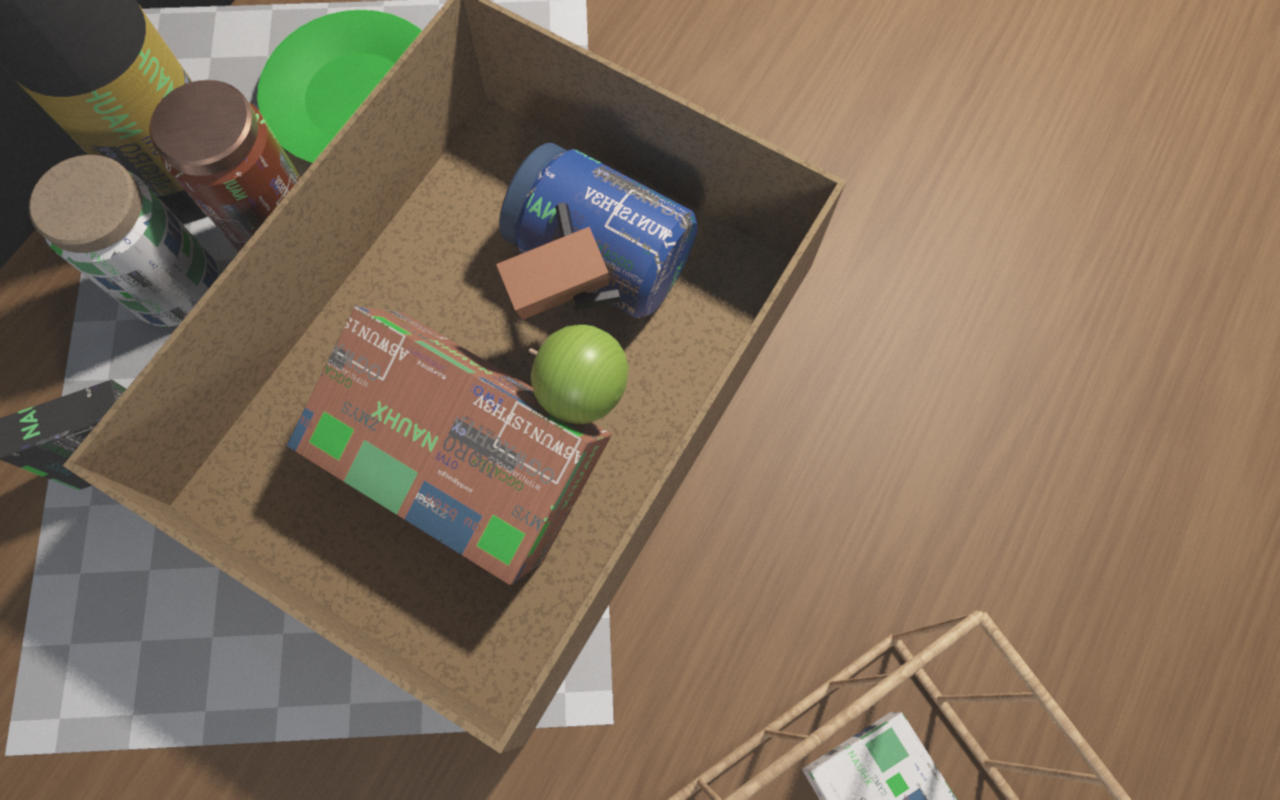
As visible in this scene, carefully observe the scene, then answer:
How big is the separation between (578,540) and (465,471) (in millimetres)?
107

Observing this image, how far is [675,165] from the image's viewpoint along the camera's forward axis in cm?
67.8

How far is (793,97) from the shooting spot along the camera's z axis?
2.469 feet

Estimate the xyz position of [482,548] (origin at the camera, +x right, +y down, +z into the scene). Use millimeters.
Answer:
(-97, 91, 566)

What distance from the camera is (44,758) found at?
0.588 m

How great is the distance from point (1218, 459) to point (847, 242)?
1.007ft

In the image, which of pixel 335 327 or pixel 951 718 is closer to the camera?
pixel 951 718

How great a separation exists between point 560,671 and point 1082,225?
20.52 inches

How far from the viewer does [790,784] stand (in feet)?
1.927

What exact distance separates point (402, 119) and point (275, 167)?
3.87 inches

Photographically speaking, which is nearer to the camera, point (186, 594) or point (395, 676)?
point (395, 676)

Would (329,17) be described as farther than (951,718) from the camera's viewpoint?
Yes

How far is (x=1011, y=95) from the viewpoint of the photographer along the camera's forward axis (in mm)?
755

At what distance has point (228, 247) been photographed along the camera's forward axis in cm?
70.4

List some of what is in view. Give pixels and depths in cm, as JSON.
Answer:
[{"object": "block", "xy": [554, 273], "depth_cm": 56.7}]

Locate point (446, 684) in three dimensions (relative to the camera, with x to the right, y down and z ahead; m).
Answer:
(-0.127, 0.186, 0.602)

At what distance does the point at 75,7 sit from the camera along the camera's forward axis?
1.699 feet

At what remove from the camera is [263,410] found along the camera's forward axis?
2.165ft
